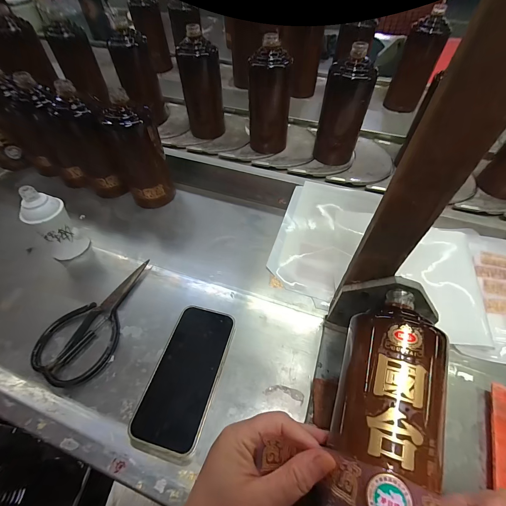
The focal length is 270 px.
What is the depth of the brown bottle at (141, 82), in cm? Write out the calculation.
Edge pixels: (126, 27), (158, 125)
True size across the view ≈ 23.3 cm
Size in pixels = √((158 − 126)² + (125 − 27)²) = 103 px
Depth = focal length × true size ÷ size in pixels = 270 × 23.3 ÷ 103 = 61.1 cm
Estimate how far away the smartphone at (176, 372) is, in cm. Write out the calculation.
Edge pixels: (204, 309), (158, 449)
True size across the view ≈ 17.8 cm
Size in pixels = √((204 − 158)² + (449 − 309)²) = 147 px
Depth = focal length × true size ÷ size in pixels = 270 × 17.8 ÷ 147 = 32.7 cm
